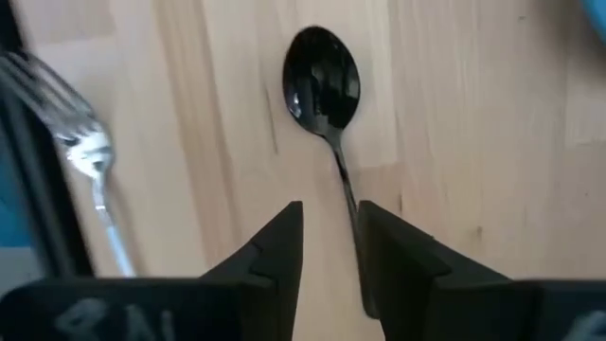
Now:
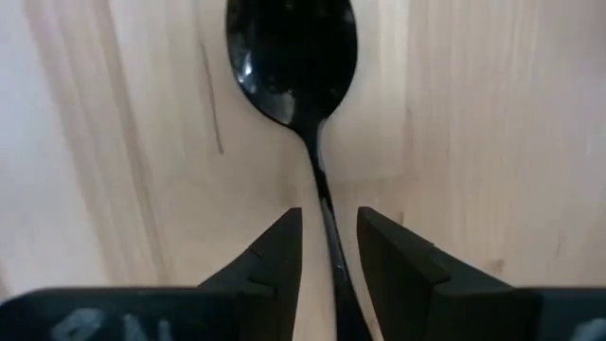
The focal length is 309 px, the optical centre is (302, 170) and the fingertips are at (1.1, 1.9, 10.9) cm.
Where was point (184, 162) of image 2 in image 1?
[253, 161]
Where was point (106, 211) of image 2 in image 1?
[204, 198]
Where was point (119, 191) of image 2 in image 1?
[213, 183]
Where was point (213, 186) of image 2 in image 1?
[272, 176]
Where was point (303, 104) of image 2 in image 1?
[328, 120]
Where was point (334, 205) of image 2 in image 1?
[352, 188]
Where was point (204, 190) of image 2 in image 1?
[266, 180]
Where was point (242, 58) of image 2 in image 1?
[293, 96]
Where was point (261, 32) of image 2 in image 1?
[302, 78]
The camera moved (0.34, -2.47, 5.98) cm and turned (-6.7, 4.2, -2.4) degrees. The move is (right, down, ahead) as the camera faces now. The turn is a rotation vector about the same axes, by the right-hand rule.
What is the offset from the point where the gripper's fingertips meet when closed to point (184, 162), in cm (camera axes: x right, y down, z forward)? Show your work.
In image 1: (253, 161)
Lens distortion: small
Corrected for the turn = (253, 161) rotated by (6.7, -4.2, 2.4) degrees = (230, 122)
Disparity in x = 230 - 184 = 46 px
Pixels from centre = 230 - 302 = -72 px
Depth = (focal length * move right - pixels from centre * move ahead) / disparity = (309 * 0.34 - (-72) * 5.98) / 46 = (105.06 - (-430.56)) / 46 = 535.62 / 46 = 11.6 cm
Right of the camera = (x - centre x) * depth / focal length = (184 - 302) * 11.6 / 309 = -4.4 cm
Down from the camera = (y - centre y) * depth / focal length = (162 - 170) * 11.6 / 309 = -0.3 cm
From the fingertips = (right, down, depth) - fingertips = (-4.4, -0.3, 11.6) - (1.1, 1.9, 10.9) = (-5.5, -2.2, 0.7) cm
Between the fingers? no
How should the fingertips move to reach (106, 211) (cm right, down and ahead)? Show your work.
In image 1: (204, 198)
Lens distortion: small
Corrected for the turn = (204, 198) rotated by (6.7, -4.2, 2.4) degrees = (178, 157)
Disparity in x = 178 - 106 = 72 px
Pixels from centre = 178 - 302 = -124 px
Depth = (focal length * move right - pixels from centre * move ahead) / disparity = (309 * 0.34 - (-124) * 5.98) / 72 = (105.06 - (-741.52)) / 72 = 846.58 / 72 = 11.8 cm
Right of the camera = (x - centre x) * depth / focal length = (106 - 302) * 11.8 / 309 = -7.5 cm
Down from the camera = (y - centre y) * depth / focal length = (211 - 170) * 11.8 / 309 = 1.6 cm
From the fingertips = (right, down, depth) - fingertips = (-7.5, 1.6, 11.8) - (1.1, 1.9, 10.9) = (-8.6, -0.3, 0.9) cm
Between the fingers? no
